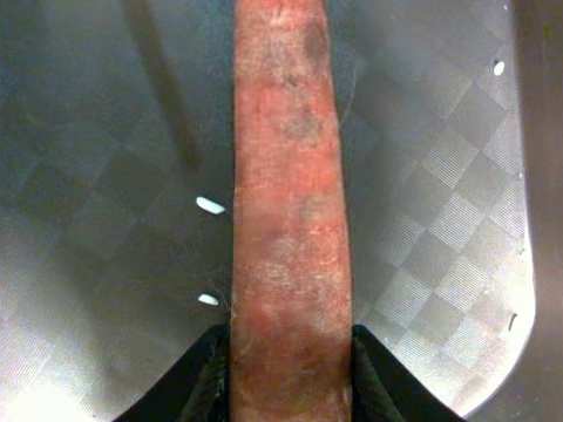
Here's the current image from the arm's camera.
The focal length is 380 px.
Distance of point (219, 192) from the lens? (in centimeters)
9.1 centimeters
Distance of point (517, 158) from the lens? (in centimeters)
9.9 centimeters
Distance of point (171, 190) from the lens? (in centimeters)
9.0 centimeters
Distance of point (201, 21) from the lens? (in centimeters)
8.5 centimeters
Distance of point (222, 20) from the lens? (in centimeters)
8.6 centimeters
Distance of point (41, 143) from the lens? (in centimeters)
8.5 centimeters
